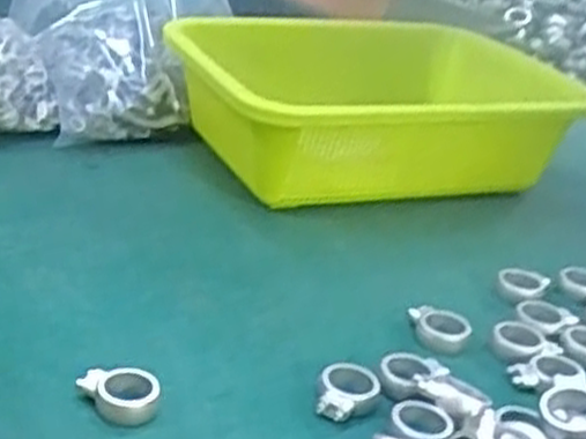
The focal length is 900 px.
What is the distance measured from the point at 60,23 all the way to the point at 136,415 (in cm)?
42.2

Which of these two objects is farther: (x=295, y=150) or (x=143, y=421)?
(x=295, y=150)

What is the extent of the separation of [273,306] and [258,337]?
1.15 inches

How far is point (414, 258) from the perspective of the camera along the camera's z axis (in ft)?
1.729

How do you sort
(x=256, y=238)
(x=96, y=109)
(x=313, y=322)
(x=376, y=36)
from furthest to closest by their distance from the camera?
(x=376, y=36) → (x=96, y=109) → (x=256, y=238) → (x=313, y=322)

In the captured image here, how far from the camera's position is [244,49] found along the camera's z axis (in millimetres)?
666

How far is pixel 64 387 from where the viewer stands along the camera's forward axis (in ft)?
1.204

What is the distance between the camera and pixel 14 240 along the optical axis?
0.469 m

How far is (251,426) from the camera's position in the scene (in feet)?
1.199

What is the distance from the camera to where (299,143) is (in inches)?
20.76

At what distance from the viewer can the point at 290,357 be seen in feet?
1.362

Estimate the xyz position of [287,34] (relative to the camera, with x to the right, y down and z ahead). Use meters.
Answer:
(-0.004, -0.138, 0.671)

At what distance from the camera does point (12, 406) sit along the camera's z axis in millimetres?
354

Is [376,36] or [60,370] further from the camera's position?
[376,36]

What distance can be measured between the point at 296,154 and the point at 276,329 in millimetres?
135

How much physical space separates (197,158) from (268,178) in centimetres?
10.4

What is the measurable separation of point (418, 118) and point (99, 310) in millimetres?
230

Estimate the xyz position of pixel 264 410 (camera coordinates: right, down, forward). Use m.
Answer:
(-0.012, 0.080, 0.377)

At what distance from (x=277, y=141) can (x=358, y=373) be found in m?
0.175

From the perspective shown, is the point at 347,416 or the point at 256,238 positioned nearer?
the point at 347,416

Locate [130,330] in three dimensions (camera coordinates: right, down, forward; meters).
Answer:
(-0.076, 0.052, 0.415)

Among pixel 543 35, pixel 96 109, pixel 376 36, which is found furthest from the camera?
pixel 543 35

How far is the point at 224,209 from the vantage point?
563 mm
